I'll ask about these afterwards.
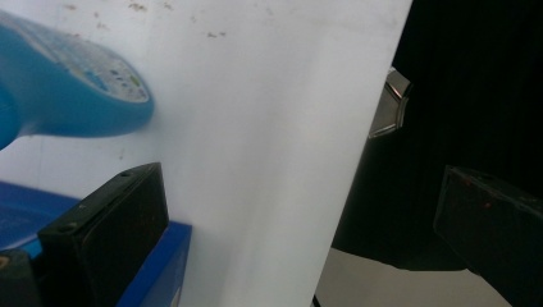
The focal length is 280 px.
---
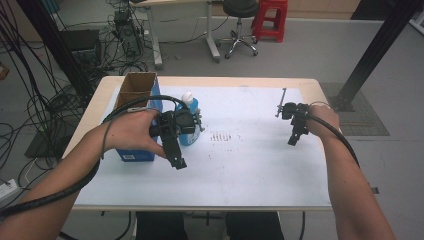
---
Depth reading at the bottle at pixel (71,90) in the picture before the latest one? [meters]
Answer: ~0.143 m.
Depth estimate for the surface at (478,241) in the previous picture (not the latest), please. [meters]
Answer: ~0.076 m.
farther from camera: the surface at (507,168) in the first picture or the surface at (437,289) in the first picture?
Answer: The surface at (437,289) in the first picture.
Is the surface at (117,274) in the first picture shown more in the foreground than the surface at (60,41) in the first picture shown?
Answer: Yes.
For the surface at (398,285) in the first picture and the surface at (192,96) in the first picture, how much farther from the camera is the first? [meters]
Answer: ~0.684 m.
